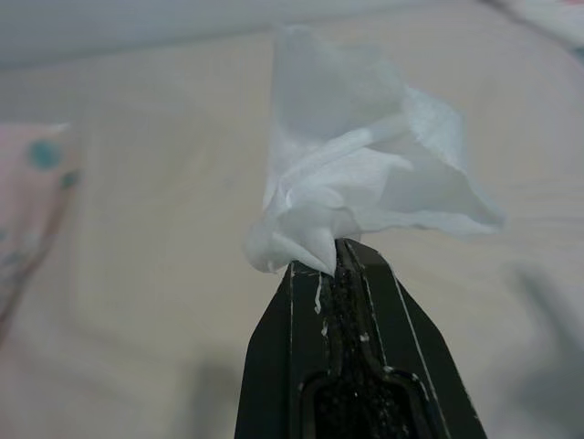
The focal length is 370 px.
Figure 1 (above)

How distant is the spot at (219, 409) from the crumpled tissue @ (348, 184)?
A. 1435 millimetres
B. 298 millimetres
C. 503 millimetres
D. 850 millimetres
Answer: B
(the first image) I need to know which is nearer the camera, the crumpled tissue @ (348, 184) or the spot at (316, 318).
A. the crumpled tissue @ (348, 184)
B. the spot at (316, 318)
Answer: B
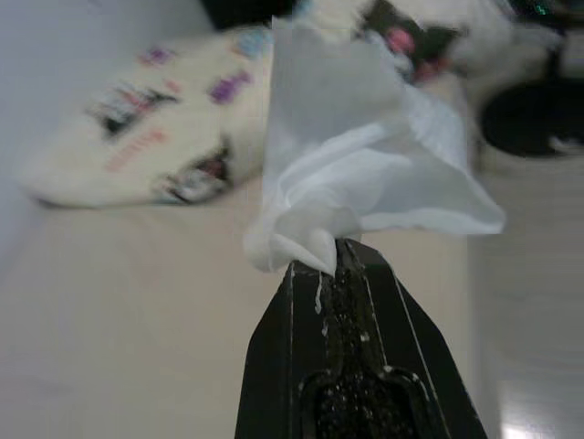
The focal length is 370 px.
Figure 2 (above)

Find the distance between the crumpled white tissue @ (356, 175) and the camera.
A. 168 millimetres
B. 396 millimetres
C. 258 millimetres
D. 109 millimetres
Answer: D
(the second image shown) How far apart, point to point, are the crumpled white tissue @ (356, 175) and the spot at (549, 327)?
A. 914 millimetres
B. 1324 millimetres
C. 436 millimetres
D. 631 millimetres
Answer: A
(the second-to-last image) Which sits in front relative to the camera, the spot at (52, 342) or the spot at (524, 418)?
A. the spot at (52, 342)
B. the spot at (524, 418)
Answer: B
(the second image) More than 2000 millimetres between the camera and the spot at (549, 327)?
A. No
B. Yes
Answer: A
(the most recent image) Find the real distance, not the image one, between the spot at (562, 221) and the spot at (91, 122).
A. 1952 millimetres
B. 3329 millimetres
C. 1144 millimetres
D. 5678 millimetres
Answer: C
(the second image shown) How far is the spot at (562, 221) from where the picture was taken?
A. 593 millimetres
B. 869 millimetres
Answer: B
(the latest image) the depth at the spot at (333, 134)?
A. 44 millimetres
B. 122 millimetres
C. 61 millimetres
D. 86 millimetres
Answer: B
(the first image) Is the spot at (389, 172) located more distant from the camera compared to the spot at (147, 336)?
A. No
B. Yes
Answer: A
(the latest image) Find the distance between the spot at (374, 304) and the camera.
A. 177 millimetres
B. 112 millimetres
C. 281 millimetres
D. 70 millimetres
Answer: D
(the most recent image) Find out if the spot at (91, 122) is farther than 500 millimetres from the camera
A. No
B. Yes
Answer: B
